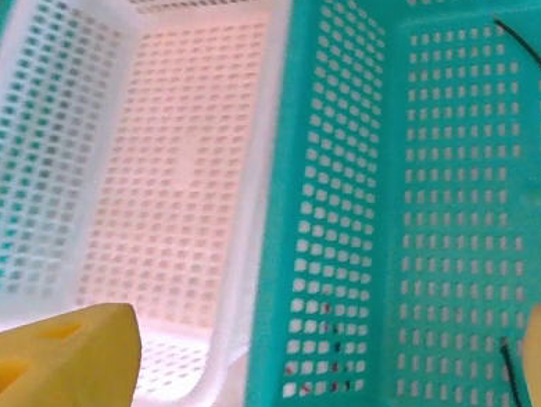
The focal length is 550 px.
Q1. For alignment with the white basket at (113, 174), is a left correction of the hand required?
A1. Yes

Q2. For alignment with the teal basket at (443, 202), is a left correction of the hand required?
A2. No

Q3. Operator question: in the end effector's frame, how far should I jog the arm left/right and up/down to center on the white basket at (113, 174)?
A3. Go 19.2 centimeters left and 17.4 centimeters down.

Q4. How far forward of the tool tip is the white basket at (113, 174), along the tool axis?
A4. 34.4 centimeters or so.

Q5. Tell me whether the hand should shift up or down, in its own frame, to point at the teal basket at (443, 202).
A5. It's down.

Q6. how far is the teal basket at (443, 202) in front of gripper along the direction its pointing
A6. 23.7 centimeters or so.

